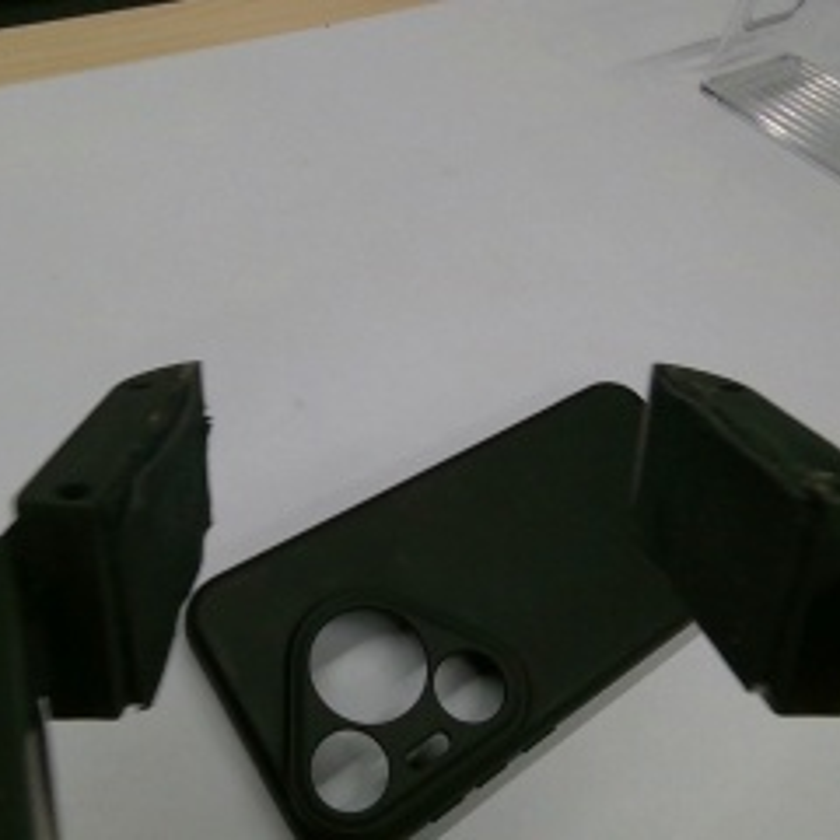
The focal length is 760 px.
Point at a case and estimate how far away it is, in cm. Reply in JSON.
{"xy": [512, 526], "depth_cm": 22.0}
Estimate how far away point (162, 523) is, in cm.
8.6
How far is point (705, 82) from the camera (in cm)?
43.0
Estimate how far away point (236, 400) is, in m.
0.250
